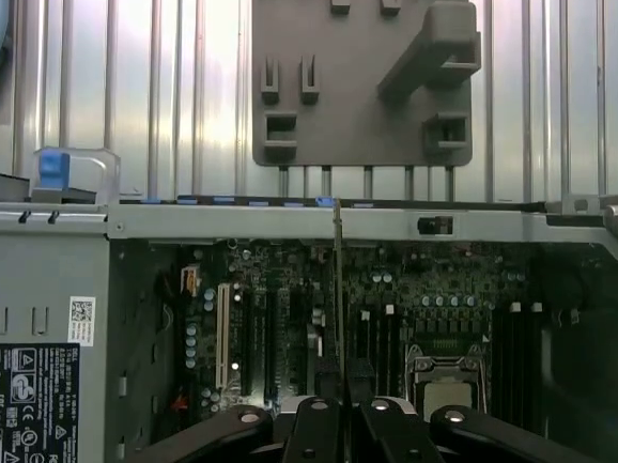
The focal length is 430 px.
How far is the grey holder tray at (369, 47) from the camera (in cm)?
38.1
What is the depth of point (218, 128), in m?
0.389
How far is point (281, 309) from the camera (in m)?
0.371
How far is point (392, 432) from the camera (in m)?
0.099
